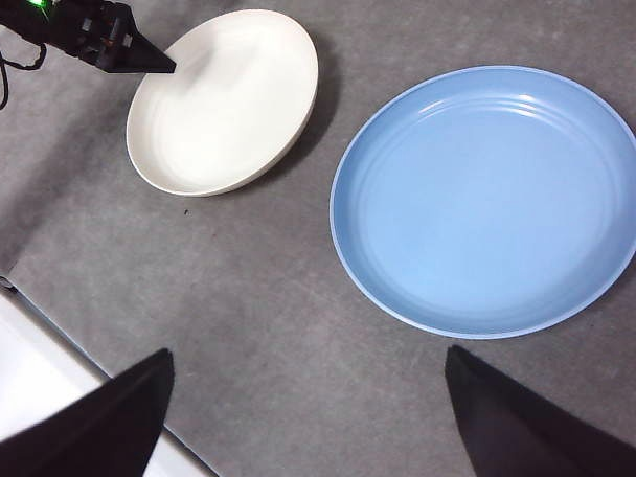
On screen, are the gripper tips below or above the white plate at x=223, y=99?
In the photo, the gripper tips are below the white plate at x=223, y=99.
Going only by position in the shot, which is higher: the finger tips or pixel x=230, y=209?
In the shot, pixel x=230, y=209 appears higher than the finger tips.
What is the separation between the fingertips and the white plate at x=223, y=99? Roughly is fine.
My estimate: 39 cm.
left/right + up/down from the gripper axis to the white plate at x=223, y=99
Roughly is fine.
It's 8 cm left and 4 cm up in the gripper's frame.
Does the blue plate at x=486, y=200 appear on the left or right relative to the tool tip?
Right for the blue plate at x=486, y=200.
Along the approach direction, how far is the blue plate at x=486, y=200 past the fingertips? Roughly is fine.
About 22 cm along the axis.
